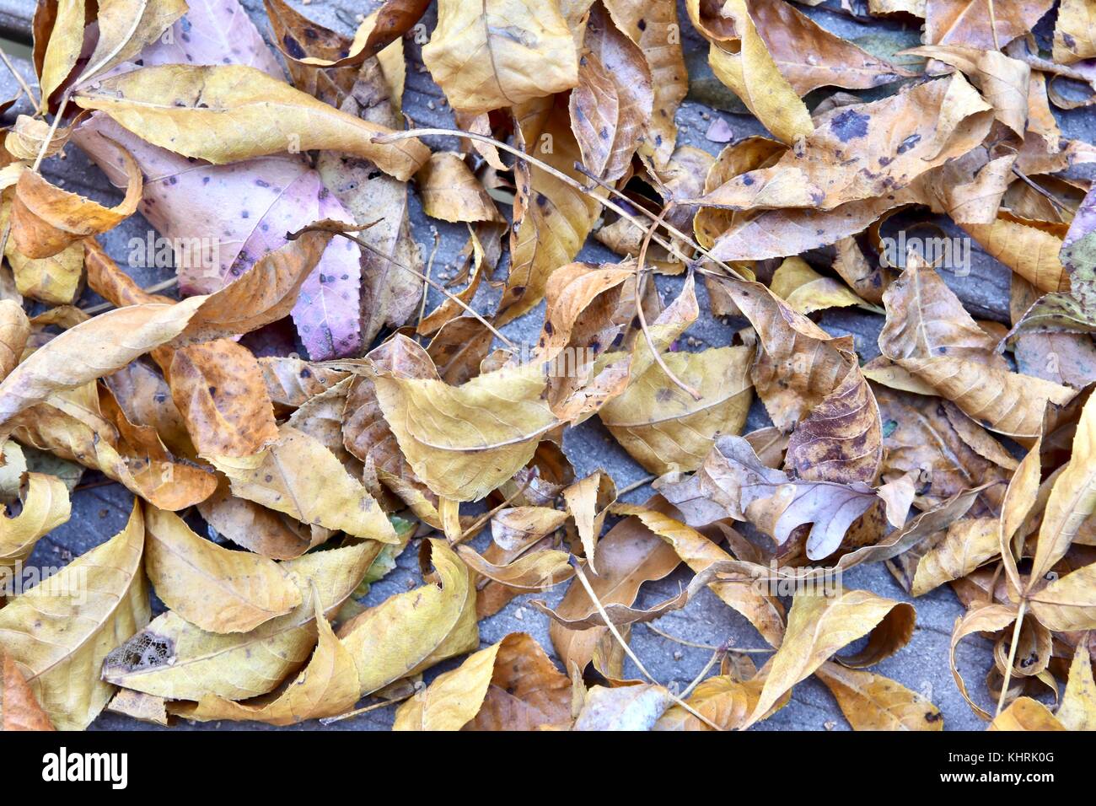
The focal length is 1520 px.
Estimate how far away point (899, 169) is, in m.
0.592
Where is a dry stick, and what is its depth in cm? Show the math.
Location: (566, 181)
Edge pixels: (378, 135), (740, 276)
Size in pixels = sqrt((740 - 378)^2 + (276 - 135)^2) = 388 px
Physical size: about 15.2 cm
Distance = focal length * physical size / size in pixels = 1520 * 15.2 / 388 = 59.5 cm
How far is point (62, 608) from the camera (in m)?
0.567
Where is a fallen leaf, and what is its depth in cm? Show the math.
Location: (214, 577)
Edge pixels: (146, 543), (284, 615)
Size in pixels = sqrt((284 - 146)^2 + (615 - 543)^2) = 156 px
Physical size: about 5.9 cm
Distance = focal length * physical size / size in pixels = 1520 * 5.9 / 156 = 57.5 cm
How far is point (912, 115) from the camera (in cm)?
59.7
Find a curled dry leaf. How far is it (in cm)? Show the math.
Location: (233, 108)
Edge pixels: (77, 94), (427, 150)
Size in pixels = sqrt((427 - 77)^2 + (150 - 94)^2) = 354 px
Physical size: about 13.5 cm
Distance = focal length * physical size / size in pixels = 1520 * 13.5 / 354 = 58.0 cm
